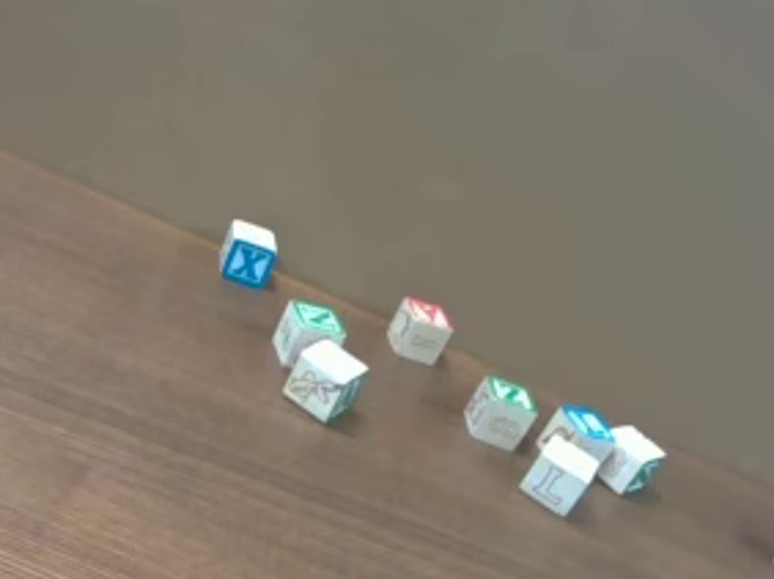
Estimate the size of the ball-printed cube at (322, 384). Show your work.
Actual size ≈ 3.9 cm
Opposite edges: (305, 409), (346, 351)
Apparent size = √((346 - 305)² + (409 - 351)²) = 71 px
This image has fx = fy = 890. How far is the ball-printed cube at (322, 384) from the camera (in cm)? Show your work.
Distance = focal length × actual size / apparent size = 890 × 3.9 / 71 = 48.9 cm
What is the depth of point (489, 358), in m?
0.63
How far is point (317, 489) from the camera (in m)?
0.43
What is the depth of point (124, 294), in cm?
50.7
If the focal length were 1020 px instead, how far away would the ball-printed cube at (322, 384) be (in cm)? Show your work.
Distance = focal length × actual size / apparent size = 1020 × 3.9 / 71 = 56.0 cm
